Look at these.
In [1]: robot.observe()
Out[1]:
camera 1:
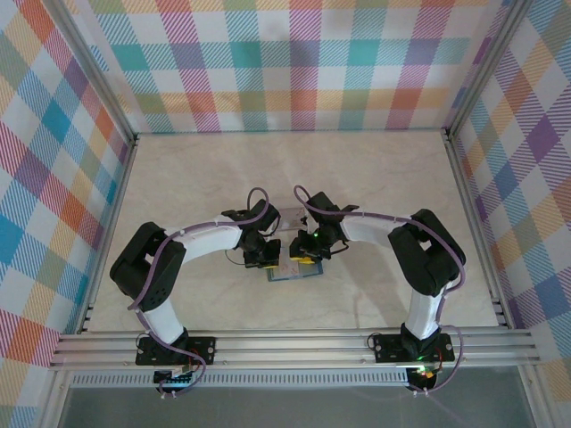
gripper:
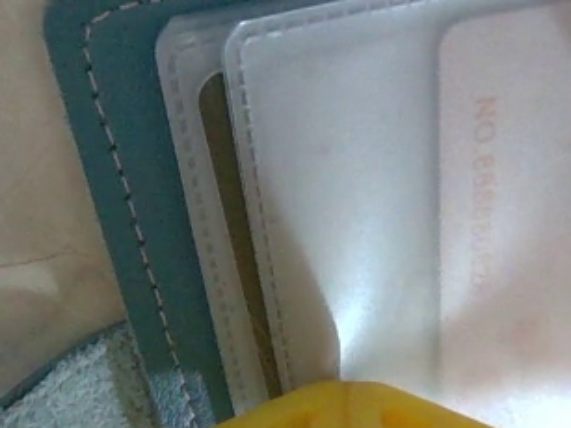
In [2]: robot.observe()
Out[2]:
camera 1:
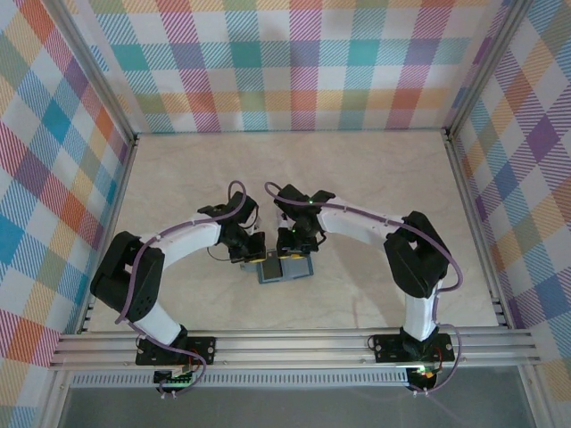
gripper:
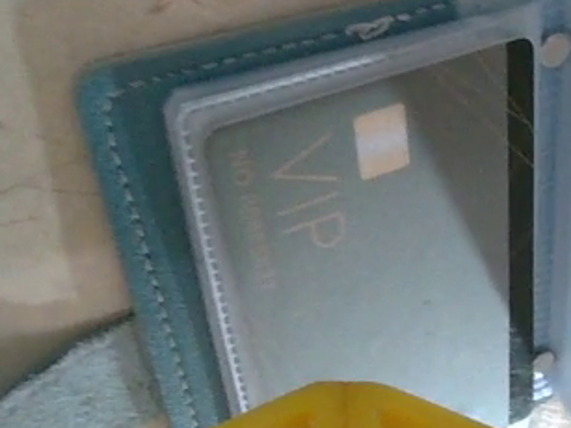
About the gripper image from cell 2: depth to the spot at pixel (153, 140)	10 cm
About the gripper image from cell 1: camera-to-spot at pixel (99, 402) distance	9 cm
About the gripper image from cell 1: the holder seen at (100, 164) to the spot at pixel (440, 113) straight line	4 cm
